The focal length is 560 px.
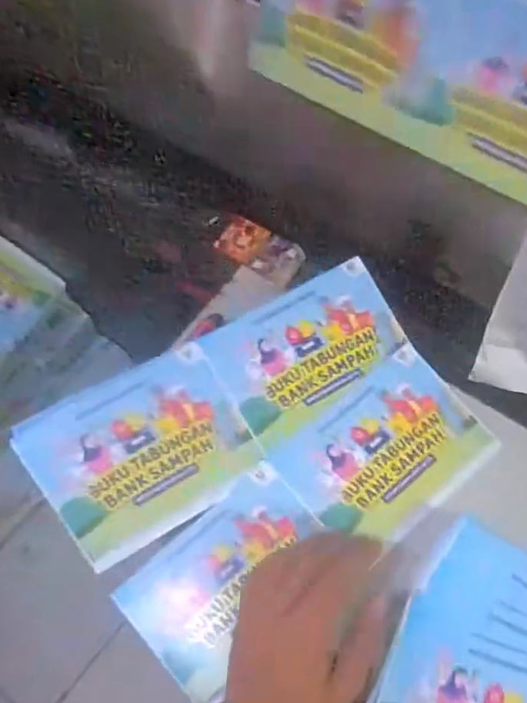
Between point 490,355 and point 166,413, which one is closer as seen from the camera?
point 166,413

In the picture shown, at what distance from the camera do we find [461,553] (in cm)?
36.5

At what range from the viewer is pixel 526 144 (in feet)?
1.377

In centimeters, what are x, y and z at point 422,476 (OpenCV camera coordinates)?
(12.8, 10.0, 42.5)

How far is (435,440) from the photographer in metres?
0.434

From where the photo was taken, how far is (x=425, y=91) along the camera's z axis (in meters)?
0.451

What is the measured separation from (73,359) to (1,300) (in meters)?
0.163

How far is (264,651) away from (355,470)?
150mm

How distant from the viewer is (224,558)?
1.366 feet

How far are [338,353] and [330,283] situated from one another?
0.196 feet

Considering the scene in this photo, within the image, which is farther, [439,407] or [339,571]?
[439,407]

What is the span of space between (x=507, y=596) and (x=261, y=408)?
0.232m

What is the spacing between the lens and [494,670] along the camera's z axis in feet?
1.050

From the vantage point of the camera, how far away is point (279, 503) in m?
0.426

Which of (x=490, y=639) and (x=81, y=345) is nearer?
(x=490, y=639)

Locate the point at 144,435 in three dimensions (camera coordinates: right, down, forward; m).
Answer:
(-0.088, 0.069, 0.445)

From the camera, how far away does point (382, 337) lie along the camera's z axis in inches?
18.56

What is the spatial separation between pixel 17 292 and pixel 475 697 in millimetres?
884

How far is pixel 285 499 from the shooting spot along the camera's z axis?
1.398ft

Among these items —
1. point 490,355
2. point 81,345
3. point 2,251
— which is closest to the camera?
point 490,355

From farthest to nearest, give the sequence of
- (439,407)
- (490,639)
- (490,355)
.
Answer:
(490,355), (439,407), (490,639)

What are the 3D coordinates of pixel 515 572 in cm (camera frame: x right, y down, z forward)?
(17.8, 15.6, 35.4)

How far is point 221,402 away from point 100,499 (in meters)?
0.117
